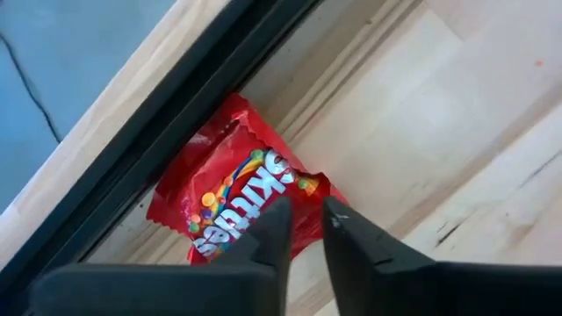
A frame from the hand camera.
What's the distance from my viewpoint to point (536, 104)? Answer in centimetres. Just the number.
11.2

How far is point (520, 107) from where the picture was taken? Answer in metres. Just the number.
0.112

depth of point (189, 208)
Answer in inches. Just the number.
4.5

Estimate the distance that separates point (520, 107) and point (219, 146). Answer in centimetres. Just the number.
12.1

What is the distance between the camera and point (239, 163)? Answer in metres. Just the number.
0.110

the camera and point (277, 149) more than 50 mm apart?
Yes.

